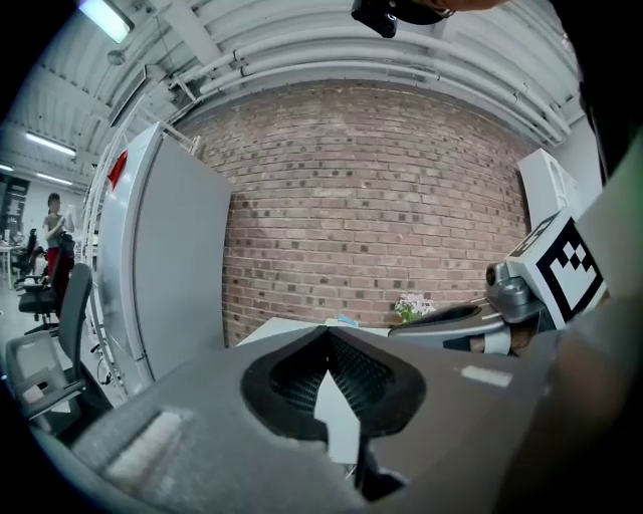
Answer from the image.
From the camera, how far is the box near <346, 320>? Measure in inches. ~18.9 in.
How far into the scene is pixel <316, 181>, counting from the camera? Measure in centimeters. ~77.2 cm.
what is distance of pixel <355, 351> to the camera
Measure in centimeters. ~7.3 cm.
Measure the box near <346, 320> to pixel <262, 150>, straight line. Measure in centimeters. ~106.1 cm.
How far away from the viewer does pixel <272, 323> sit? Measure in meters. ~0.672 m.
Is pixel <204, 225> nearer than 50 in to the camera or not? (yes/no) Yes.
